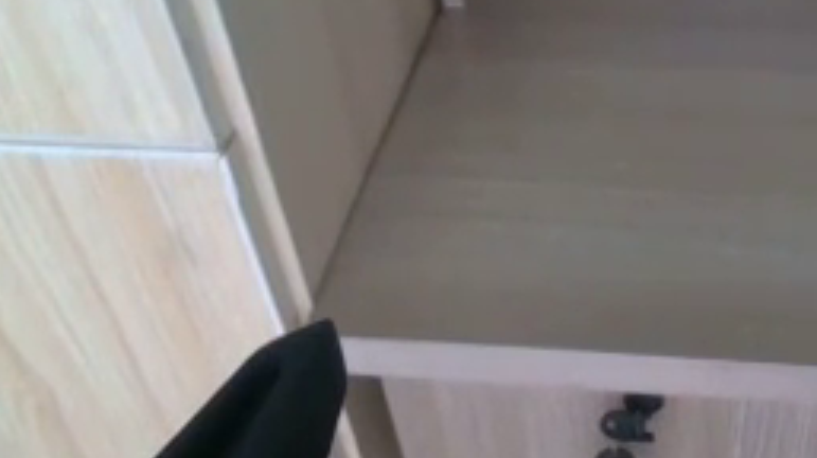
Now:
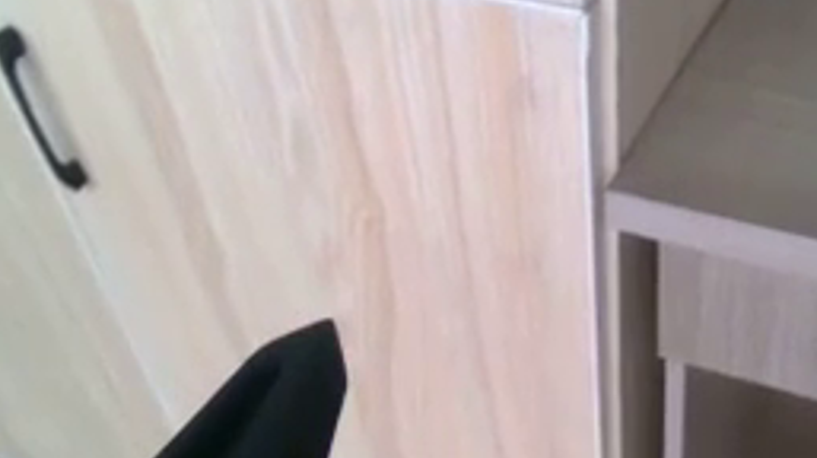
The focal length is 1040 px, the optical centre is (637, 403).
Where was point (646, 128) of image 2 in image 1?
[338, 251]
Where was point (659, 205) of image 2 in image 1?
[368, 340]
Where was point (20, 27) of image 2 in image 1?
out of view
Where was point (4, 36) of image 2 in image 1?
out of view
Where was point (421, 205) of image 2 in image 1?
[94, 381]
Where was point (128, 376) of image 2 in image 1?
out of view
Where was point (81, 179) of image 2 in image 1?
out of view
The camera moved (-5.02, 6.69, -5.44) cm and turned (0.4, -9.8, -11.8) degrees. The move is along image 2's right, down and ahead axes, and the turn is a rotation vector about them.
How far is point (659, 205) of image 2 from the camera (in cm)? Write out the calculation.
Same point in image 1: (368, 340)
Lens distortion: small
With the camera's turn undone = (368, 340) rotated by (-0.4, 9.8, 11.8) degrees = (567, 315)
Disparity in y = 315 - 205 = 110 px
Pixels from centre = 315 - 403 = -88 px
Depth = (focal length * move down - pixels from centre * move ahead) / disparity = (1040 * 6.69 - (-88) * (-5.44)) / 110 = (6957.6 - 478.72) / 110 = 6478.88 / 110 = 58.9 cm
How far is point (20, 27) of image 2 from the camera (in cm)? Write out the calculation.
Same point in image 1: out of view, so can't triangulate
Depth ~ 66.0 cm
